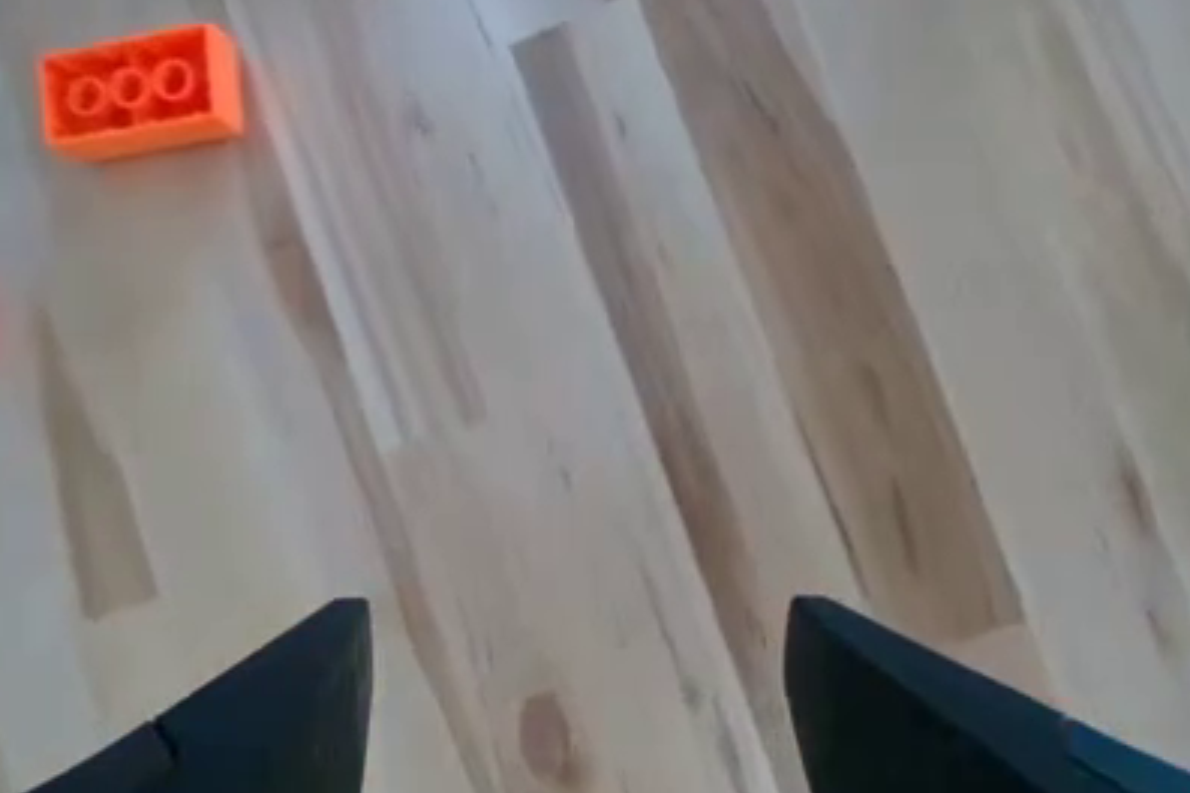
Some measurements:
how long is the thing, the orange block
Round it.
Approx. 0.07 meters
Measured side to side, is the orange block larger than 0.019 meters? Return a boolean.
True
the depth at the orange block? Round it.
Approx. 0.34 meters
